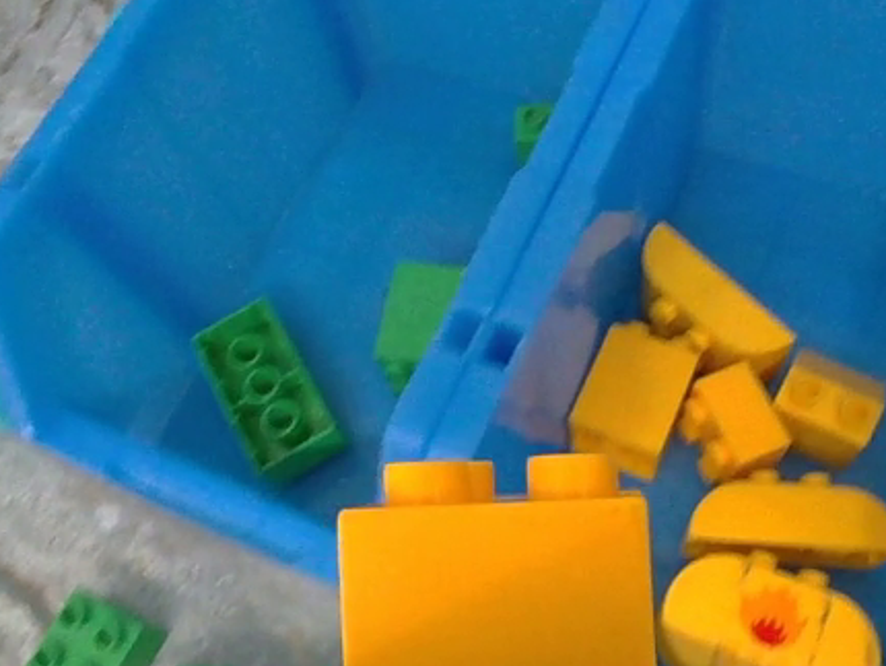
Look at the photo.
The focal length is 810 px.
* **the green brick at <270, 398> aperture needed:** 3.3 cm
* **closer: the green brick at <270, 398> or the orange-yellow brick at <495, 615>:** the orange-yellow brick
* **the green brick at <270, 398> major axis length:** 6.8 cm
